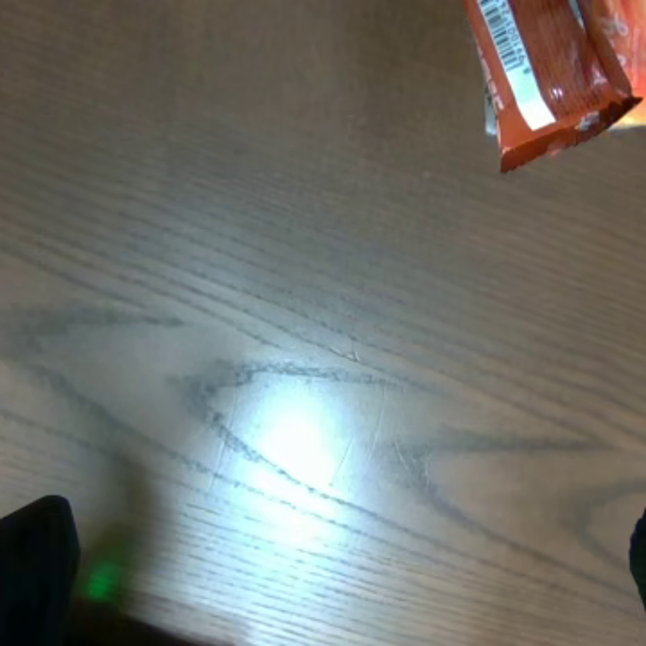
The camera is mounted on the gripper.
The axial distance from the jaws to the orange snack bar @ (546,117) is 141 mm.
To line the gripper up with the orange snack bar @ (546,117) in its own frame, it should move 68 mm to the right and 48 mm up.
